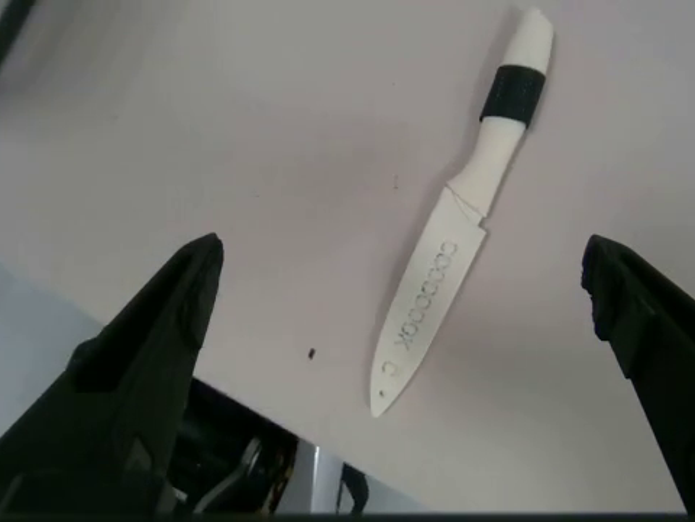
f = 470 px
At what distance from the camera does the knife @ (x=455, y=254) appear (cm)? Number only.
21.3
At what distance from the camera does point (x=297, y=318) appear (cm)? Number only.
23.4
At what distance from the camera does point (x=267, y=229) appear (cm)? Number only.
23.8
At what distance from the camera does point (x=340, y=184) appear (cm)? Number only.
23.2
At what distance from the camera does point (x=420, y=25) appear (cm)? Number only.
22.6
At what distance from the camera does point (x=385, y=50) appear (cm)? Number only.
22.9
